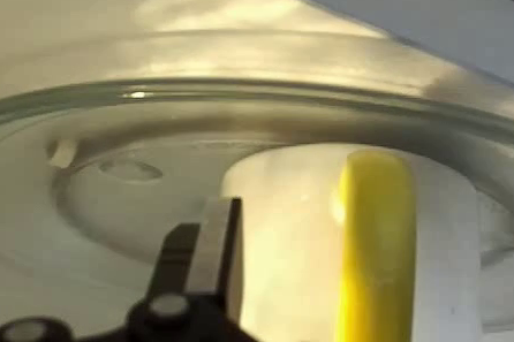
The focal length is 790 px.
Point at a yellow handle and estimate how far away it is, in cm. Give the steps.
Location: (379, 197)
Opposite edges: (341, 276), (414, 278)
Size in pixels = sqrt((414 - 341)^2 + (278 - 276)^2) = 73 px
Actual size ≈ 1.6 cm
Depth = focal length * actual size / size in pixels = 790 * 1.6 / 73 = 17.3 cm
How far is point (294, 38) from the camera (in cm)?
18.6
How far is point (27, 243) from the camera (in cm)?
32.9
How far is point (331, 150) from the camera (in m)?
0.22
